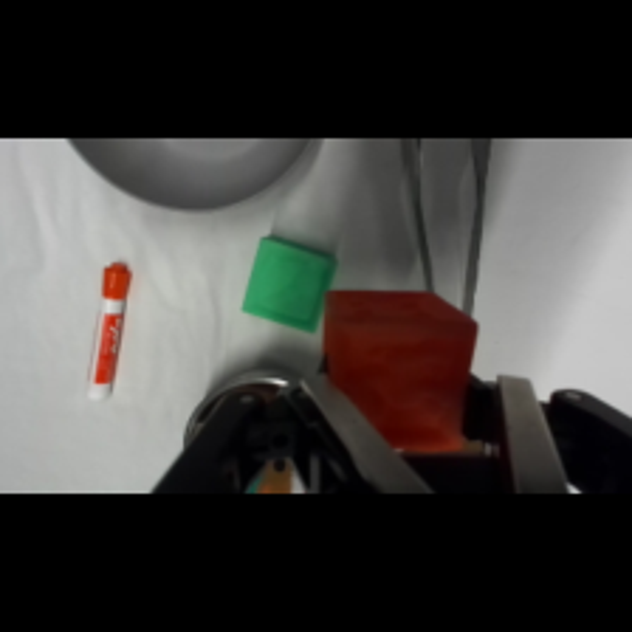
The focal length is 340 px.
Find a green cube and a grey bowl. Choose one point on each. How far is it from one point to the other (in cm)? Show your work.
Green cube: pixel (289, 286), depth ≈ 24.3 cm
Grey bowl: pixel (187, 173), depth ≈ 26.2 cm
Offset in the image plane ≈ 11.9 cm
Depth offset = 26.2 − 24.3 = 1.9 cm
Distance = √(offset in the image plane² + depth offset²) = √(11.9² + 1.9²) = 12.1 cm
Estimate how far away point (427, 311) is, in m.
0.137
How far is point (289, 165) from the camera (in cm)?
22.5
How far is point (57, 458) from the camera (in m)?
0.339
